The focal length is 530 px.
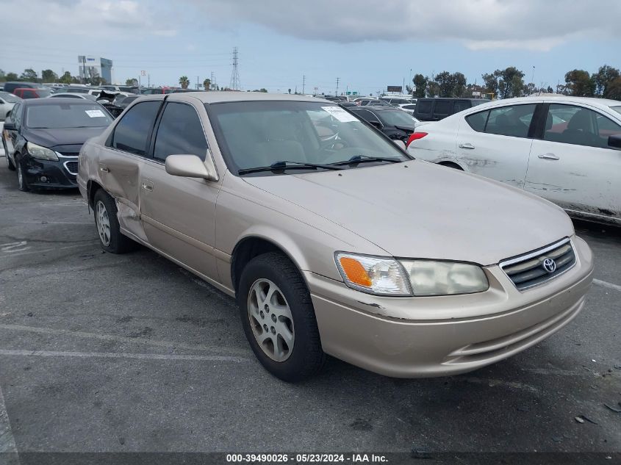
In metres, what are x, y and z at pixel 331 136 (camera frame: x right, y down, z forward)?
(0.15, -0.72, 4.01)

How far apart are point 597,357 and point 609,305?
987 millimetres

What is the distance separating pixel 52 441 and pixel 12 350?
3.79ft

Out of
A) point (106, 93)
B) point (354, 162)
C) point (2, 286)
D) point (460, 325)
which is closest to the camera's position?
point (460, 325)

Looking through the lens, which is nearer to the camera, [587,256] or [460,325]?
[460,325]

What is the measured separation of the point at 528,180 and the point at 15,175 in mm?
9426

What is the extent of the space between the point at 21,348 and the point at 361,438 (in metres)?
2.30

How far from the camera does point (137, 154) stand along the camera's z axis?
4.44 m

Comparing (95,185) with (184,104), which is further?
(95,185)

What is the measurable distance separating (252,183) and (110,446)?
5.22ft

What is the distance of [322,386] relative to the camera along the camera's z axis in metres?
3.02

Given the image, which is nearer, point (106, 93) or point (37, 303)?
point (37, 303)

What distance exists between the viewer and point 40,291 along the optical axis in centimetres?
443

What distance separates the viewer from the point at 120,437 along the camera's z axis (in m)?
2.56

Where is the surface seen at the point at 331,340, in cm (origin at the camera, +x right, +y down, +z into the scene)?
(10, 53, 261)

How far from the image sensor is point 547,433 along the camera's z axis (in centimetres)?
261

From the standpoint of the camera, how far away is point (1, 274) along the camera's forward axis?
4836 millimetres

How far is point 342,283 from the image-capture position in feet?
8.18

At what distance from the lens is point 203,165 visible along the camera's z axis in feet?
11.2

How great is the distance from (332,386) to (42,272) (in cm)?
320

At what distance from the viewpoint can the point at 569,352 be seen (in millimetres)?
3445

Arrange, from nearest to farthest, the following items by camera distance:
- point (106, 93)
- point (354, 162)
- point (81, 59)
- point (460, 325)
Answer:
1. point (460, 325)
2. point (354, 162)
3. point (106, 93)
4. point (81, 59)

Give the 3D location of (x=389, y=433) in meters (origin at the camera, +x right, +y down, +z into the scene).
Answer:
(0.39, 0.98, 2.60)
